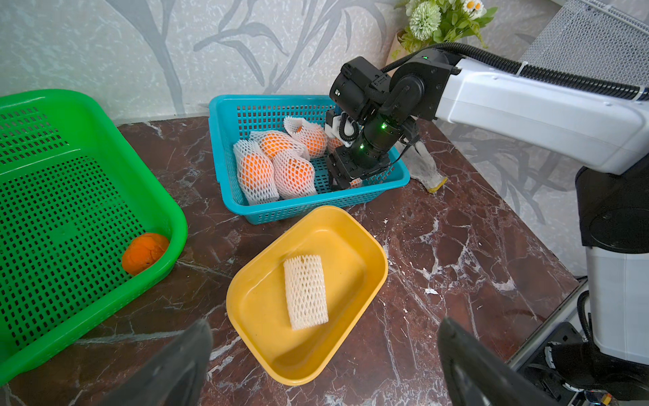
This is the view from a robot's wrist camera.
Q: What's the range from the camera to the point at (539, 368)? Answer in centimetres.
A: 40.3 cm
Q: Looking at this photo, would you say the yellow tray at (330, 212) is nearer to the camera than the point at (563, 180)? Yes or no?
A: Yes
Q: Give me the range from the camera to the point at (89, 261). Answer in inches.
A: 13.4 in
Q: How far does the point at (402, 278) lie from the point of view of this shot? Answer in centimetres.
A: 45.0 cm
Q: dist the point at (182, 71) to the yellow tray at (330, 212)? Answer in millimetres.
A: 442 mm
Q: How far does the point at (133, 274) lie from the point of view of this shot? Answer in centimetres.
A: 30.9 cm
